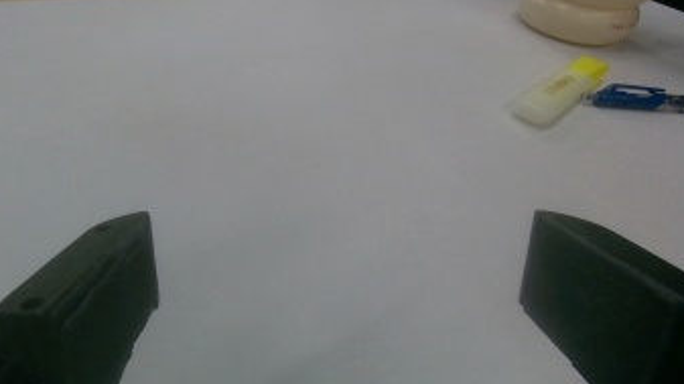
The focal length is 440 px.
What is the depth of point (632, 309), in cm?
6.7
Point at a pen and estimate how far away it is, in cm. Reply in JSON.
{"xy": [620, 96], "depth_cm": 30.9}
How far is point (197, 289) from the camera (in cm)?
17.1
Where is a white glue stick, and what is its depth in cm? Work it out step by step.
Pixel: (551, 98)
Opposite edges: (551, 78), (571, 104)
Apparent span = sqrt((571 - 551)^2 + (104 - 78)^2) = 33 px
True span ≈ 2.2 cm
Depth = focal length * true span / apparent span = 440 * 2.2 / 33 = 29.3 cm
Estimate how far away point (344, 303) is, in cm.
17.3
